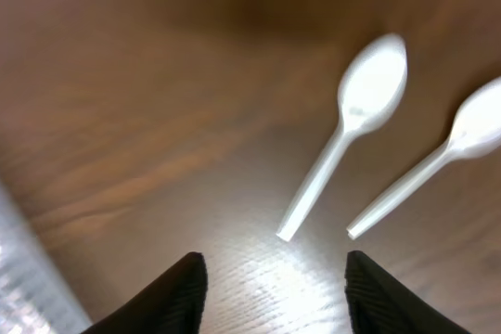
<question>Find the gripper displacement, left-right and up-down in the camera view, that aligns it with the spoon at (493, 110). Answer in millimetres. Return JSON. Use signs: + is right and up.</question>
<answer>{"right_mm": 169, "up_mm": 14}</answer>
<question>What's the range from the camera to the spoon at (493, 110)? Answer in millimetres. Return JSON.</question>
<answer>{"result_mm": 228}</answer>
